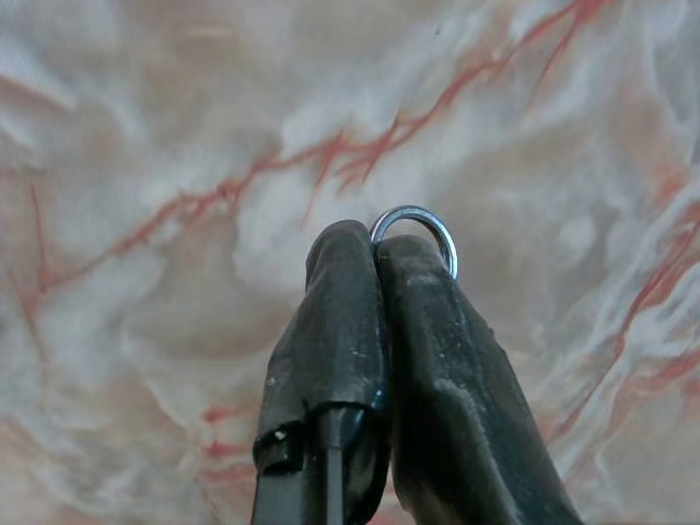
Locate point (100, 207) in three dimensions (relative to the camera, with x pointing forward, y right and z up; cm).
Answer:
(16.6, -9.5, 1.9)

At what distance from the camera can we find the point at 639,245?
255 millimetres

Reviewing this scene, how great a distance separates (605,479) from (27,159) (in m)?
0.417

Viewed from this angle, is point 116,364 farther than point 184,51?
Yes

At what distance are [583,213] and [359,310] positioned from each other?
21.4 cm

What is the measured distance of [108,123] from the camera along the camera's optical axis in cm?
15.7

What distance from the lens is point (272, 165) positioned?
0.180 m

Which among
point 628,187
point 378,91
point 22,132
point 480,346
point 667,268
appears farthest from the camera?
point 667,268

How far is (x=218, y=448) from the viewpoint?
0.223 meters

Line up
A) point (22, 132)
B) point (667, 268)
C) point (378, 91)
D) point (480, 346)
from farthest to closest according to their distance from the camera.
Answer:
point (667, 268) > point (378, 91) > point (22, 132) > point (480, 346)

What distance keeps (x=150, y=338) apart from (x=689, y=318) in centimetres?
33.4

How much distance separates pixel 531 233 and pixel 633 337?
0.125m

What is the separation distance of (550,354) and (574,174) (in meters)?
0.111

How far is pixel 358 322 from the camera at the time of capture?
61 mm

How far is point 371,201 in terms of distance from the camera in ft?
0.653

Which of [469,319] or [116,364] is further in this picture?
[116,364]

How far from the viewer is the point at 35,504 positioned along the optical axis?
0.205 metres

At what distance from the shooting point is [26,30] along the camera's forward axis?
14.1 cm

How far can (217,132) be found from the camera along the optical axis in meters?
0.169

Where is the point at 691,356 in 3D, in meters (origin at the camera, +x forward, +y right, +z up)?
(0.312, 0.245, -0.070)

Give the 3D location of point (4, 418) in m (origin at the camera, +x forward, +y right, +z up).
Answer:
(0.186, -0.146, -0.068)

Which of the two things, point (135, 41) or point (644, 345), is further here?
point (644, 345)

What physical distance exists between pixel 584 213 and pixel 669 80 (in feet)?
0.249
